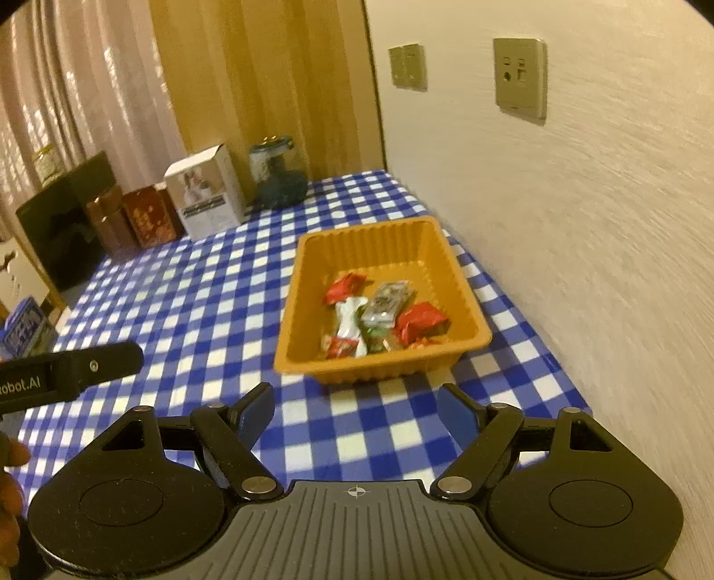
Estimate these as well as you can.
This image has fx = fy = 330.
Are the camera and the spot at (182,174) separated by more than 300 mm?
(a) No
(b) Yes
b
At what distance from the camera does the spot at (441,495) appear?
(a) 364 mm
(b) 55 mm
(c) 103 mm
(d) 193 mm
b
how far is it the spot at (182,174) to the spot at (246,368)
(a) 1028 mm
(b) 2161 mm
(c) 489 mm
c
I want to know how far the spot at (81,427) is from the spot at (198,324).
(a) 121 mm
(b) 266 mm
b
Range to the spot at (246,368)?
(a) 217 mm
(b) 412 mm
b
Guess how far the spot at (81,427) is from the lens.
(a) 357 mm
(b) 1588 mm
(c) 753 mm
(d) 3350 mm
a
